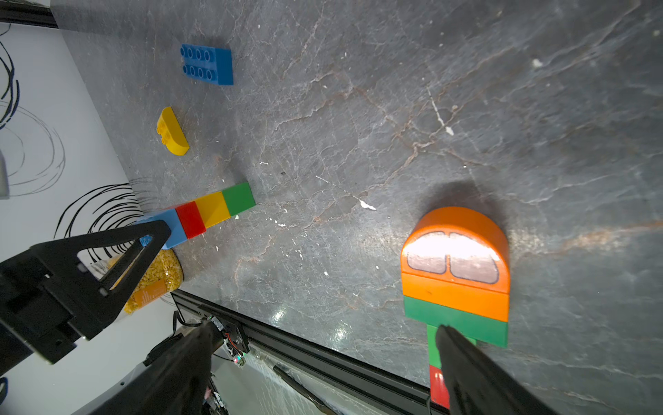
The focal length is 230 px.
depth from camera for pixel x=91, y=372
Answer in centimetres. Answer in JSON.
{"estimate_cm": 61.1}

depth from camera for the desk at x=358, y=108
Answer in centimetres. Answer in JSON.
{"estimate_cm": 18.5}

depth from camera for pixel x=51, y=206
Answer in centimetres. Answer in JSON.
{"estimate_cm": 57.0}

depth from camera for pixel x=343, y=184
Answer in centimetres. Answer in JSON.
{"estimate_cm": 21.8}

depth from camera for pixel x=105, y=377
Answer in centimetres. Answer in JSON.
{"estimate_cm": 63.0}

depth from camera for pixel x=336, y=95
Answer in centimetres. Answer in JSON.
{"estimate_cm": 19.3}

